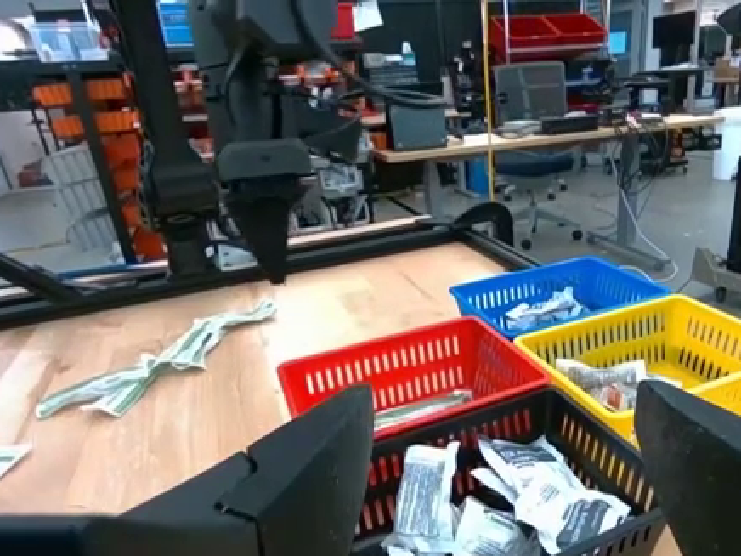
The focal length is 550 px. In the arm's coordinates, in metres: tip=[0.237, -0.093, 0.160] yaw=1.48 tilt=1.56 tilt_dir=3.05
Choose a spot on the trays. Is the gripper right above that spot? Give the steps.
Trays: pixel (502, 408)
Where the gripper would land: below the image
Offset right in the image: about 0.012 m
Offset up in the image: about 0.182 m
Image right, in the arm's axes = (cos(yaw), sin(yaw)) = (cos(1.48), sin(1.48)) = (0.091, 0.996)
Image up, in the arm's axes = (-sin(yaw), cos(yaw)) = (-0.996, 0.091)
Move = offset right * image right + offset up * image up = 0.012 * (0.091, 0.996) + 0.182 * (-0.996, 0.091) = (-0.180, 0.029) m
Target = tip + move = (0.237, -0.093) + (-0.180, 0.029) = (0.057, -0.064) m
Distance to move = sqrt((-0.180)^2 + 0.029^2) = 0.182 m
Lined up (within 0.02 m)? 0.182 >= 0.02, so no
